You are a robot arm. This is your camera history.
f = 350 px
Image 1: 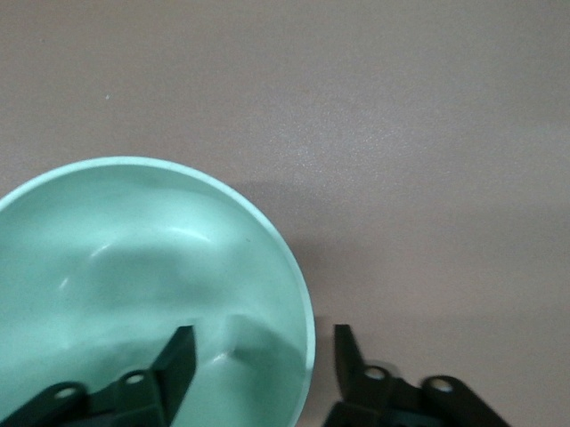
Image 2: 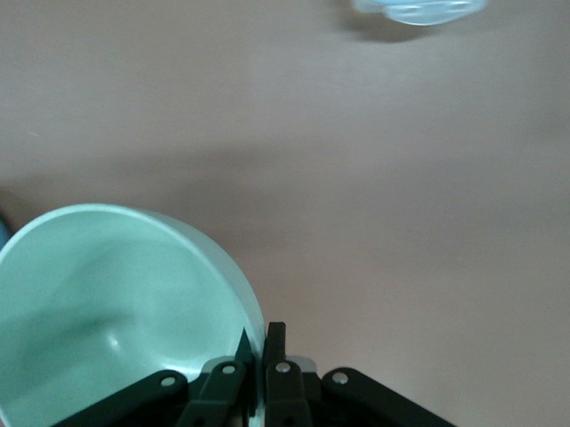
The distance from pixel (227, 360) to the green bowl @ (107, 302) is 10.5 cm.
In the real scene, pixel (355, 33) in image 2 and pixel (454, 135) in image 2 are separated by 15.7 cm, point to point.
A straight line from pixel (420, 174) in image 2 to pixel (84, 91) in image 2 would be 39.2 cm long.
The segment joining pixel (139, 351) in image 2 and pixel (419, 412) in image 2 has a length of 16.1 cm.
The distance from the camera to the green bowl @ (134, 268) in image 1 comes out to 16.0 cm.
